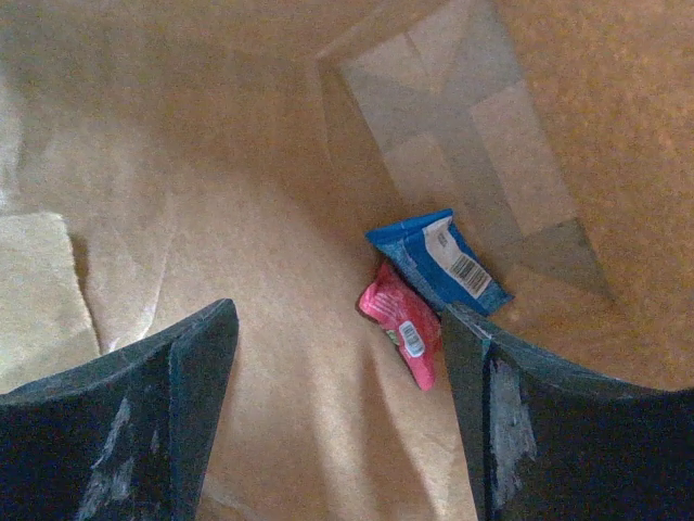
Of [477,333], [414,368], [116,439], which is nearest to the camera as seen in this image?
[116,439]

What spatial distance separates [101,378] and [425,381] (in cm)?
23.4

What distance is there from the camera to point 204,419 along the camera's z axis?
118 millimetres

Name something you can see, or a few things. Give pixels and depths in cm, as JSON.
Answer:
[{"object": "blue packet", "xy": [434, 261], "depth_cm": 31.6}, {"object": "pink-red packet", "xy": [403, 331], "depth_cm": 28.3}]

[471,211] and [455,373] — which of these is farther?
[471,211]

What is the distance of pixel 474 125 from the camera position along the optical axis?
324 millimetres

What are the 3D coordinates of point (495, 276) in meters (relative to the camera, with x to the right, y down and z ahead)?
(0.114, 0.015, 0.347)

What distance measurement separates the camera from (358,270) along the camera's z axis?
28.8 cm

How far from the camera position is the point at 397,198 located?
13.54 inches

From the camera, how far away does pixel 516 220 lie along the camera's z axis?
336mm

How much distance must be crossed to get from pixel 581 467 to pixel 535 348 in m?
0.037

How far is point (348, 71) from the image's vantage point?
0.328 metres

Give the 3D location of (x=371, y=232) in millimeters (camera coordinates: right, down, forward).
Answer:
(12, -18, 312)

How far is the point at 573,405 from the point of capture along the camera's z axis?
61mm

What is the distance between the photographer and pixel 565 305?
13.18 inches

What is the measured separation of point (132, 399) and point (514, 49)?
1.029 feet

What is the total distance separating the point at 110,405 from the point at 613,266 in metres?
0.326

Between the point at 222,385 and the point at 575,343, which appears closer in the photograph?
the point at 222,385
